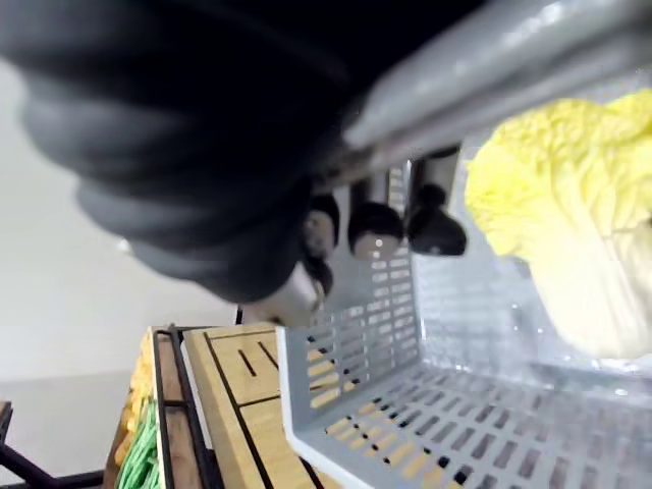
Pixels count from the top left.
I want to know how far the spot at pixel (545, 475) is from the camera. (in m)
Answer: Roughly 0.179 m.
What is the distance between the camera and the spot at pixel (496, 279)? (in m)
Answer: Roughly 0.276 m.
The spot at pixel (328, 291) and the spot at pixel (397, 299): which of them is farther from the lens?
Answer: The spot at pixel (397, 299).
